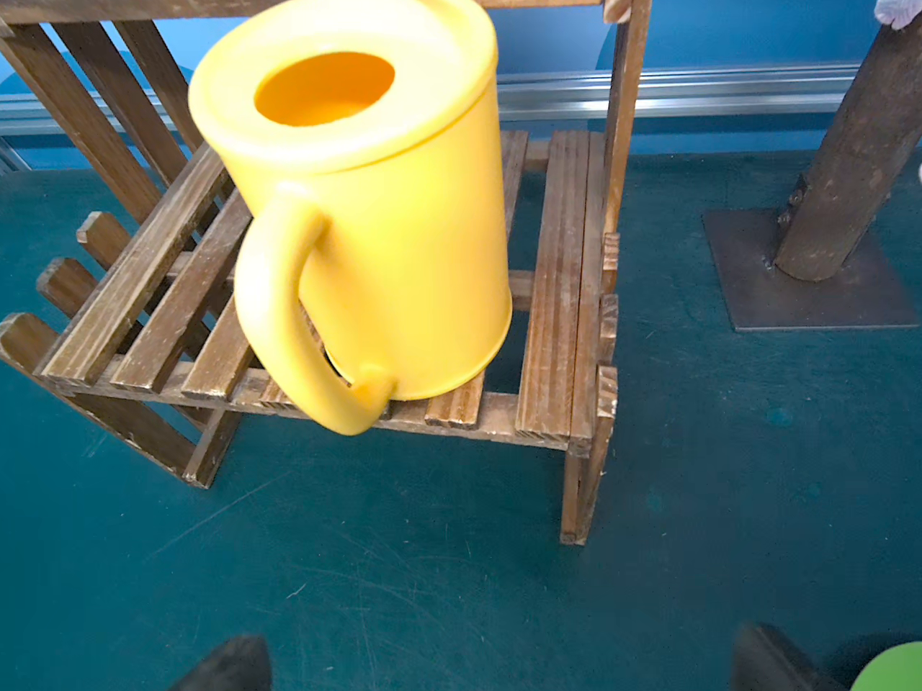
Tell me how much farther the gripper must advance to line up with the small yellow container located at (343,93).
12.2 cm

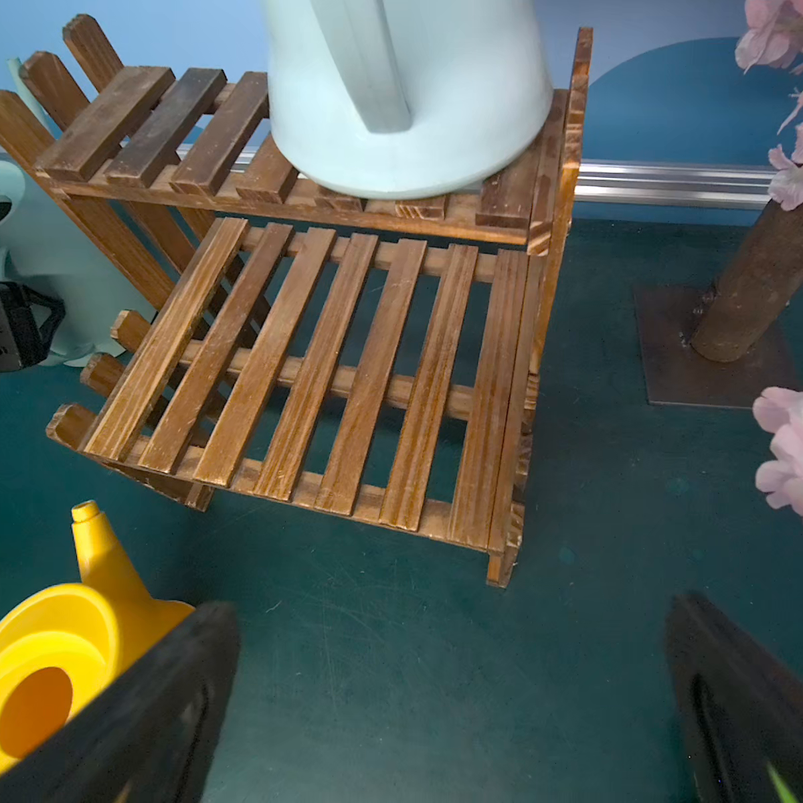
Tell me how much farther the gripper must advance to line up with the brown slatted shelf rack located at (168,433).
19.5 cm

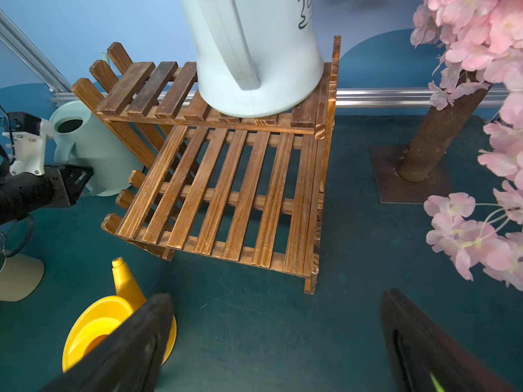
Tell me how much farther the gripper must advance to line up with the small yellow container located at (111,309).
14.0 cm

